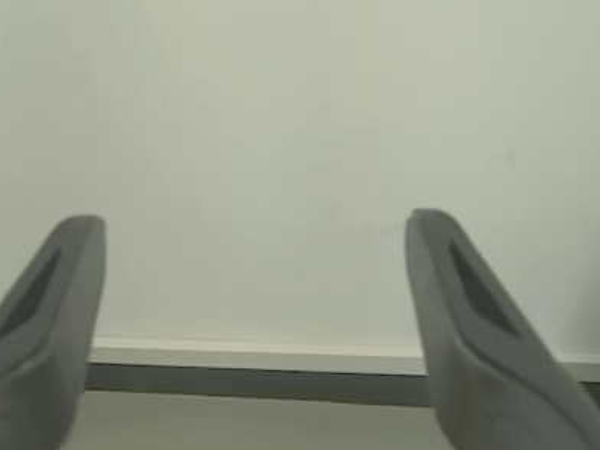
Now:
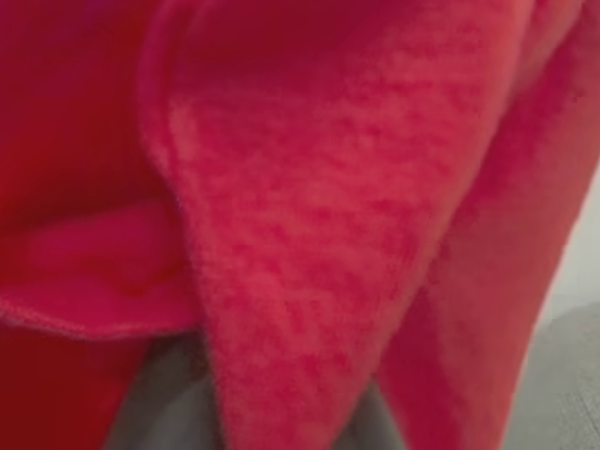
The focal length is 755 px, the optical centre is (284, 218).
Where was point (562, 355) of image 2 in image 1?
out of view
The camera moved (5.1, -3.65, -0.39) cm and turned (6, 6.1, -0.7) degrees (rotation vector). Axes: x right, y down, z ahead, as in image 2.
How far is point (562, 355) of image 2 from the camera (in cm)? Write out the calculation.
Match in image 1: out of view, so can't triangulate
Estimated depth ≈ 47.1 cm
